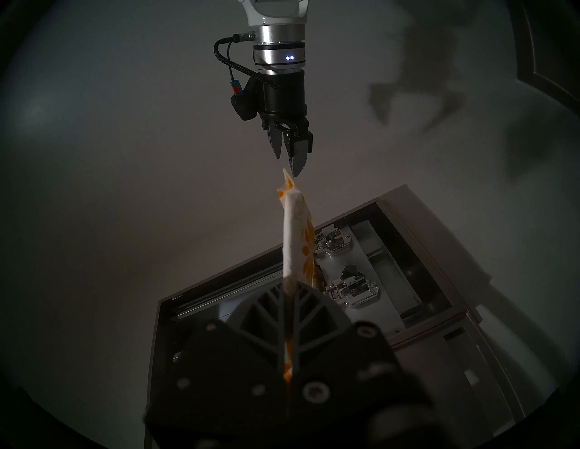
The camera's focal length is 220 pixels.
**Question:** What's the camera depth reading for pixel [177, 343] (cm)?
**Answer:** 54.8

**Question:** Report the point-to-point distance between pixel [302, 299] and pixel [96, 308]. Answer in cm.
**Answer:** 120.0

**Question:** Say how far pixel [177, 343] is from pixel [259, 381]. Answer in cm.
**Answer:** 63.4

